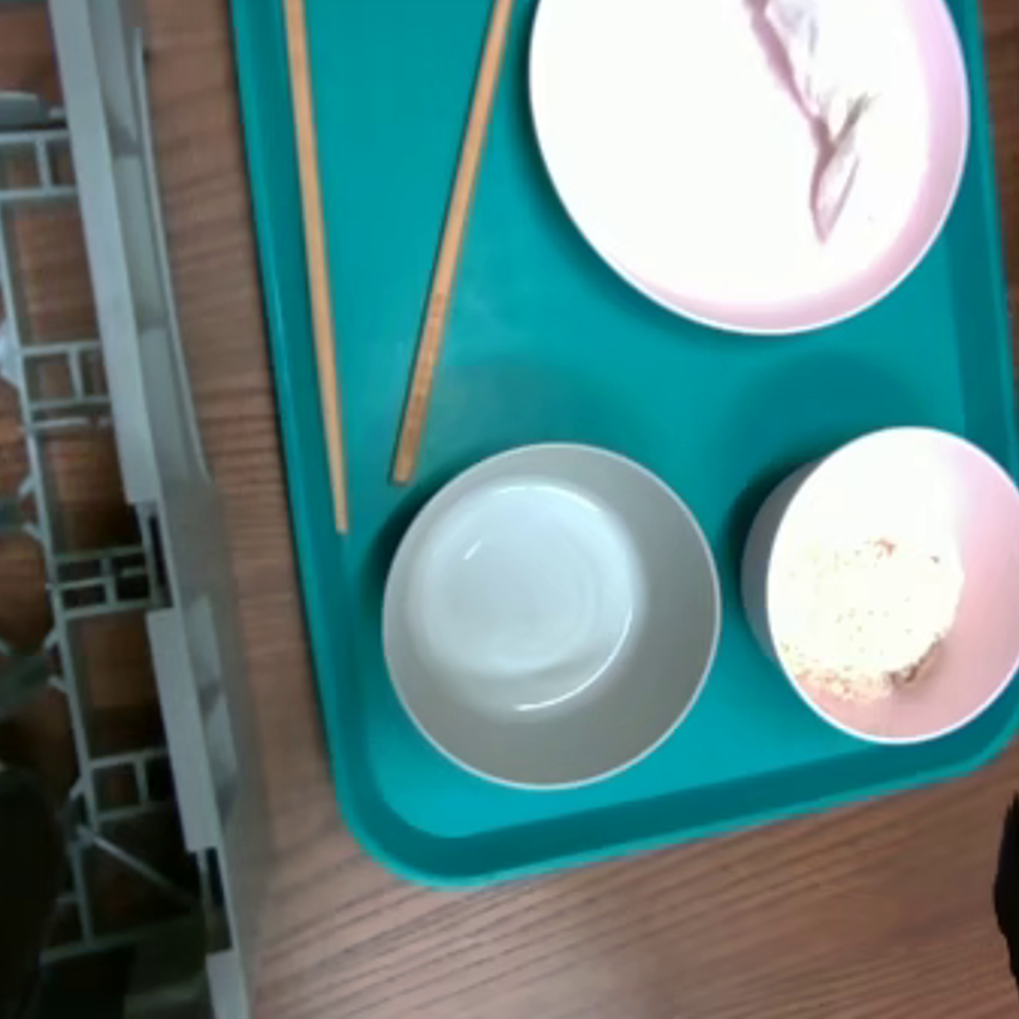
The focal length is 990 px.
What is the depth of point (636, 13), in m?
0.379
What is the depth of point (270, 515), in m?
0.364
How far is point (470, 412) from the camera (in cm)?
37.8
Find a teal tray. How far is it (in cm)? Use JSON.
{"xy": [572, 364], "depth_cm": 38.7}
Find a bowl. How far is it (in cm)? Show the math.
Location: (551, 612)
Opposite edges: (551, 446), (551, 787)
Size in the image = 787 - 446 = 341 px
Physical size ≈ 12.0 cm
Distance = focal length * physical size / size in the image = 990 * 12.0 / 341 = 34.8 cm
